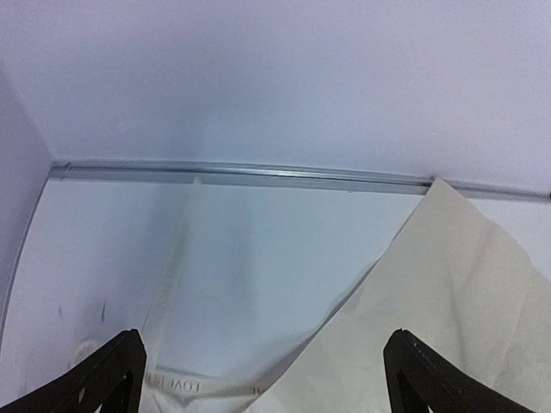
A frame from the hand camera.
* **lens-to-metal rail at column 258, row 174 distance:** 42.1 cm
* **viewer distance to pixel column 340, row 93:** 31.9 cm
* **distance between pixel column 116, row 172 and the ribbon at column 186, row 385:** 30.7 cm
